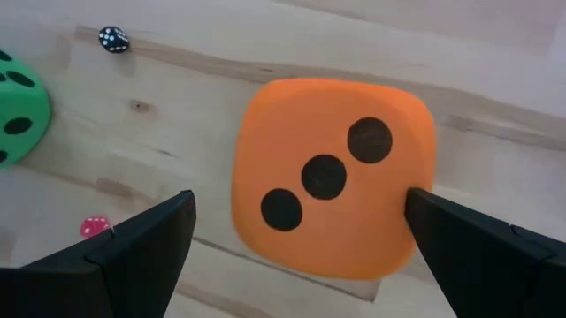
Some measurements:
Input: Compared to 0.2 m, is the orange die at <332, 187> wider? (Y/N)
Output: N
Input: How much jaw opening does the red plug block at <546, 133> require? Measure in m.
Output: not in the image
